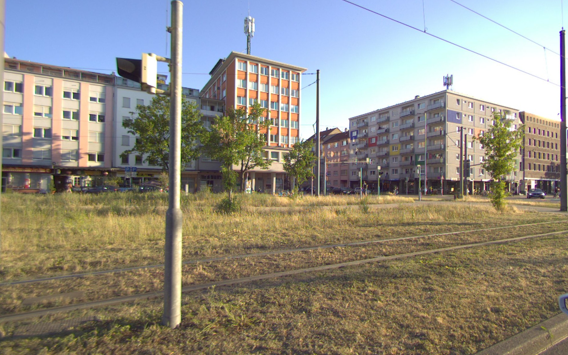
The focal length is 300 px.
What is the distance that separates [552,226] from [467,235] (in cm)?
459

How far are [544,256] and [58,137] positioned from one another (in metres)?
54.1

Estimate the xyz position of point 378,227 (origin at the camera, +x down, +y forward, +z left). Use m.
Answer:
(1.64, 10.00, -3.20)

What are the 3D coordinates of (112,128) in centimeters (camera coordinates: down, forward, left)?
(-745, 4661, 2694)

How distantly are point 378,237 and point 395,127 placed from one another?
230ft

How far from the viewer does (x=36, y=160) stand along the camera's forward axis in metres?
42.4

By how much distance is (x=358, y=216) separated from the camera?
41.9 ft

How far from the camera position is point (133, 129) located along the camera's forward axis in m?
41.7

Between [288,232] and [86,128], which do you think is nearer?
[288,232]

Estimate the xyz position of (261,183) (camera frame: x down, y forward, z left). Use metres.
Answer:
(1.09, 58.45, 4.50)

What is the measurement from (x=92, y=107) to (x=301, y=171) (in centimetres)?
3984

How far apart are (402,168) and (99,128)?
62.4 m

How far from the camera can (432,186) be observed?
66708 mm

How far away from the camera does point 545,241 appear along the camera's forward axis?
739 centimetres

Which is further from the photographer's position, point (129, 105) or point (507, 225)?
point (129, 105)

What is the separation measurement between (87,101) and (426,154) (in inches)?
2538

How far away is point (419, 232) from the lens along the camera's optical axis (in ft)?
31.0

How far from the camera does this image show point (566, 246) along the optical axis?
675cm

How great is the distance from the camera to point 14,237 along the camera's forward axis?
7.91m

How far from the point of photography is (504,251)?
6.27 m

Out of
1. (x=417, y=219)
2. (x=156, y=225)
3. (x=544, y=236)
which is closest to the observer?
(x=544, y=236)

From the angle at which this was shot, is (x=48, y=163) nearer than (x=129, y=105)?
Yes

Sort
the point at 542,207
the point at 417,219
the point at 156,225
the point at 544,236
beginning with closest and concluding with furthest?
1. the point at 544,236
2. the point at 156,225
3. the point at 417,219
4. the point at 542,207
